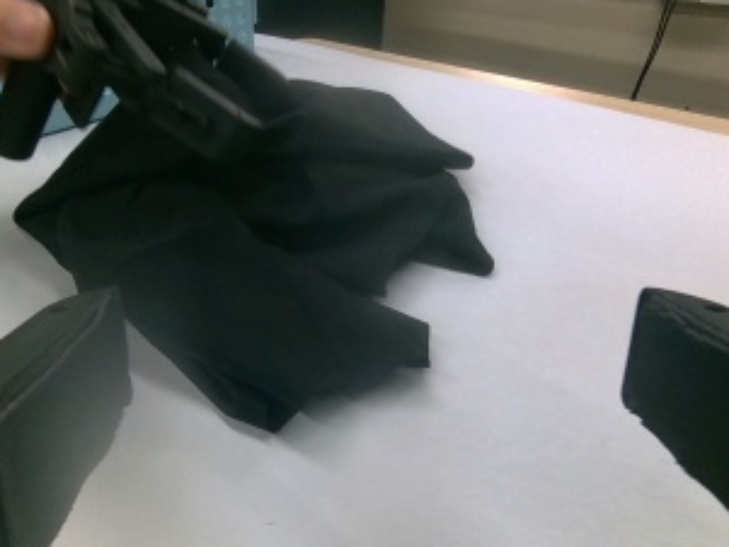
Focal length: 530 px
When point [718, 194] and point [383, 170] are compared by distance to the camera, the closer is point [383, 170].
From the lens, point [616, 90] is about 1393 millimetres away.
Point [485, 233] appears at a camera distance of 270 millimetres.
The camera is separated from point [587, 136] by 370 millimetres.
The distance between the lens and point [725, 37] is 1221 millimetres.
